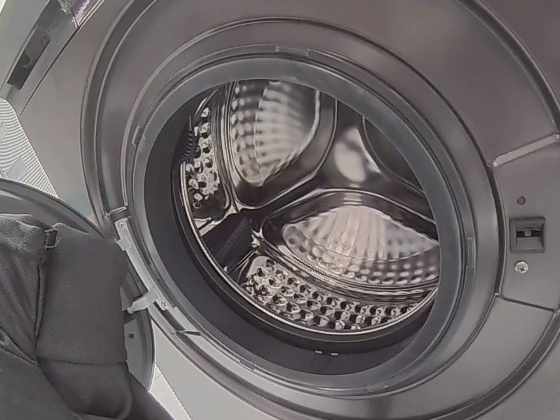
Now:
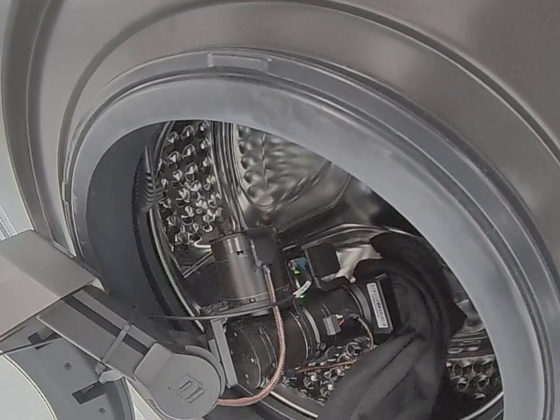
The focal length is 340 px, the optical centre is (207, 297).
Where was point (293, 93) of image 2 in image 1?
[317, 65]
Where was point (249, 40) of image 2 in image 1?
[296, 41]
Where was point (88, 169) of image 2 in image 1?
[168, 113]
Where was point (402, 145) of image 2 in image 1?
[364, 86]
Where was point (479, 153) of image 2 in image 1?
[396, 88]
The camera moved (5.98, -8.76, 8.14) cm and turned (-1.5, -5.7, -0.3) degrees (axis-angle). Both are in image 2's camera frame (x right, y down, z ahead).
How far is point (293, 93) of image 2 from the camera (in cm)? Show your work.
Match in image 1: (317, 65)
Lens distortion: too large to triangulate
Depth by eye: about 7.9 cm
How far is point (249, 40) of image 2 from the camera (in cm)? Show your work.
Match in image 1: (296, 41)
Lens distortion: too large to triangulate
Depth by eye: about 8.1 cm
